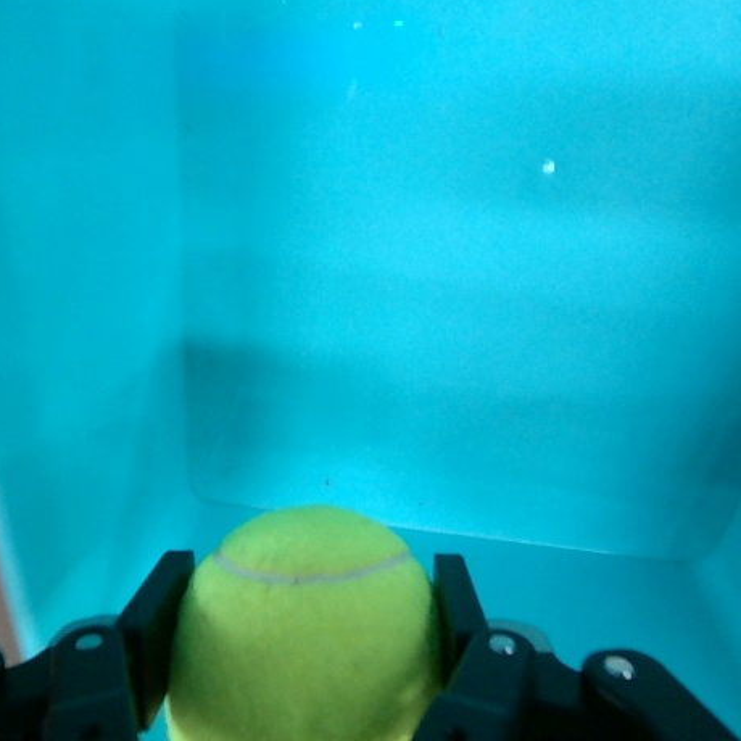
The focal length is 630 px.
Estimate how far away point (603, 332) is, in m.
0.219
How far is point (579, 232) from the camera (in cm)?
20.2
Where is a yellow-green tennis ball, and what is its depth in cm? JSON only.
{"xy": [306, 635], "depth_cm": 11.8}
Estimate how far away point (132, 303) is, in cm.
18.1
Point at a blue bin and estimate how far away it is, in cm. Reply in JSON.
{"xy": [480, 258], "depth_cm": 20.8}
